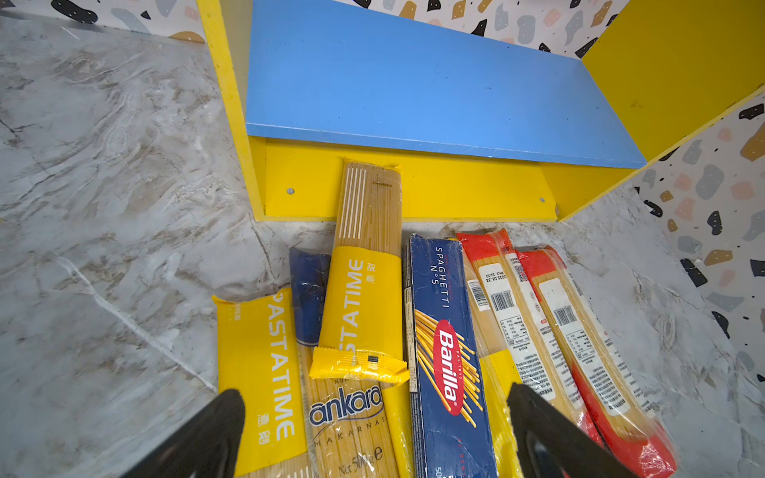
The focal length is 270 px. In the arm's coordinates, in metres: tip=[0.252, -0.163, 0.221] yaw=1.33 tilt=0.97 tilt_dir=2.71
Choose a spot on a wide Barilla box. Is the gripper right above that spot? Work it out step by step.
Wide Barilla box: at (450, 420)
Where the gripper would land: (323, 405)
Offset right in the image ≈ 0.115 m
Offset up in the image ≈ -0.013 m
Image right, in the arm's axes = (cos(yaw), sin(yaw)) = (cos(1.33), sin(1.33)) = (0.238, 0.971)
Image up, in the arm's axes = (-sin(yaw), cos(yaw)) = (-0.971, 0.238)
Move = offset right * image right + offset up * image up = 0.115 * (0.238, 0.971) + (-0.013) * (-0.971, 0.238) = (0.040, 0.109) m
Goal = tip + move = (0.252, -0.163) + (0.040, 0.109) = (0.292, -0.054) m
Distance to move = sqrt(0.040^2 + 0.109^2) = 0.116 m
Lined up (within 0.02 m)? 0.116 >= 0.02, so no
